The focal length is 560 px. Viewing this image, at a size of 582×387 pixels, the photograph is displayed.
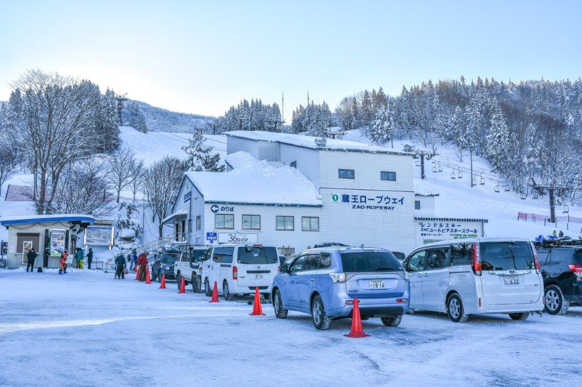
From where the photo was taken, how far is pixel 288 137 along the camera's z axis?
55.8 metres

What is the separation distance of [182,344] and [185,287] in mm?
16131

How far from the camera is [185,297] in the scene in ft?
67.6

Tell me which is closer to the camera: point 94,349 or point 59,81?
point 94,349

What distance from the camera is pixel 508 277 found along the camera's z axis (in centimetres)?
1204

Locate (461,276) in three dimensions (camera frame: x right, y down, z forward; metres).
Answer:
(3.74, 1.82, 12.27)

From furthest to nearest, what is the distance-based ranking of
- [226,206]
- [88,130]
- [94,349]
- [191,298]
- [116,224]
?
[116,224] > [88,130] > [226,206] > [191,298] > [94,349]

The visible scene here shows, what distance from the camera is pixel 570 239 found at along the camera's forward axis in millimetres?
16203

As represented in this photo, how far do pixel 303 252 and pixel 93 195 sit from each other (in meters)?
52.0

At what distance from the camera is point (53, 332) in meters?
10.3

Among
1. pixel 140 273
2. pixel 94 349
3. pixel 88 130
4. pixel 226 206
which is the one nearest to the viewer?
pixel 94 349

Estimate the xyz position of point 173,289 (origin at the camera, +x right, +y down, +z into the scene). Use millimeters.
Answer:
(-5564, 4518, 26406)

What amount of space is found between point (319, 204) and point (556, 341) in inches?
1306

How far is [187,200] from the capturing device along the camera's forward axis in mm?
46094

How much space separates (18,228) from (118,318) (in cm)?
2858

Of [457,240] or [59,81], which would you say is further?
[59,81]

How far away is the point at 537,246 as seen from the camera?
15.2 meters

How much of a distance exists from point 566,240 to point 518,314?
3284mm

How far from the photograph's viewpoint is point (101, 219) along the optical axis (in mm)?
60156

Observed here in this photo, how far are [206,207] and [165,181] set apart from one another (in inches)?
1381

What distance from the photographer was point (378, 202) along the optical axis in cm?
4503

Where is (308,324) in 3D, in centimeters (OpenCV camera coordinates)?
(38, 287, 1226)

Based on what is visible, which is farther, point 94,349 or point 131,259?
point 131,259
